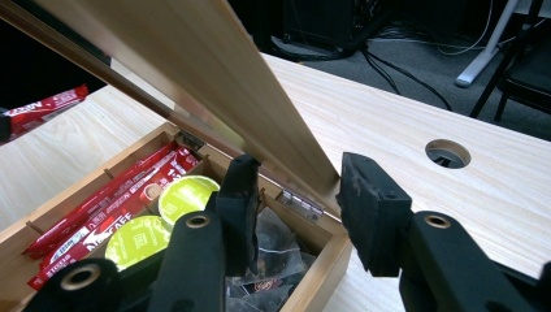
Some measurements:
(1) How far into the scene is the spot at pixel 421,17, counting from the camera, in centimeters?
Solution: 164.5
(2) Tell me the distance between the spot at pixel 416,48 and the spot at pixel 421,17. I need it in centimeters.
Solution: 19.0
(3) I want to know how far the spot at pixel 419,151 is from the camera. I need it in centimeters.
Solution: 34.8
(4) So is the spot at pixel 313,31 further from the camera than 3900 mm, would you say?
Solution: nope
